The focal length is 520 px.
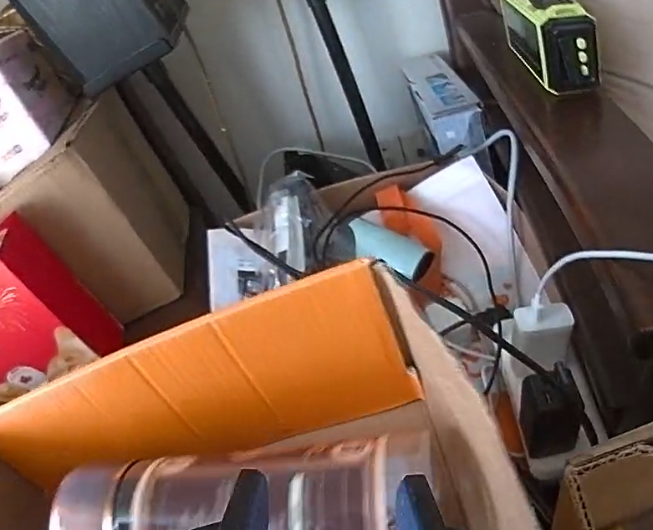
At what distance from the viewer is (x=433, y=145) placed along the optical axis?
0.788m

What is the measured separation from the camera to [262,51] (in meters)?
0.801

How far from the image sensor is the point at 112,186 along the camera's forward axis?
581mm

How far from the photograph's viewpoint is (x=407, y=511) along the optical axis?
10.1 centimetres

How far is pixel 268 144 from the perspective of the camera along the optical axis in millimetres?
906

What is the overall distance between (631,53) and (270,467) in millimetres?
596

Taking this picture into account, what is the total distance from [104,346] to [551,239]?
530mm

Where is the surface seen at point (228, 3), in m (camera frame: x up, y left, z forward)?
(0.424, 0.153, 0.741)

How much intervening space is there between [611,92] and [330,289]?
0.503 m

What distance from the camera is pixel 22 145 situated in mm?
540

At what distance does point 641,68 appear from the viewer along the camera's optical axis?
49.7 centimetres

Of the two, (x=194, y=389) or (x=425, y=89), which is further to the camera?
(x=425, y=89)

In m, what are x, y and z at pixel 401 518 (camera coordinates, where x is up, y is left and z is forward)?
(-0.056, -0.017, 0.103)

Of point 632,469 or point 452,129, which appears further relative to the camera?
point 452,129

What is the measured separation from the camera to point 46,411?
0.724 feet

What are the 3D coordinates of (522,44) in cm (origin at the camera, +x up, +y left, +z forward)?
(24.1, -20.4, 48.5)

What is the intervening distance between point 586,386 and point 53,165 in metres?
0.584

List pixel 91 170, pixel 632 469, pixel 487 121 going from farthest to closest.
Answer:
pixel 487 121
pixel 91 170
pixel 632 469

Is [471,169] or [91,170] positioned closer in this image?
[91,170]

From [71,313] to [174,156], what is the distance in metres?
0.374

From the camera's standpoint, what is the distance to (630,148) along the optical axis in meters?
0.373

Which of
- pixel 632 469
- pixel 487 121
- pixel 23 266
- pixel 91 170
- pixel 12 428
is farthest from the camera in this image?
pixel 487 121

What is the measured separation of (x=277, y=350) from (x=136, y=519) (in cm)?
9.4
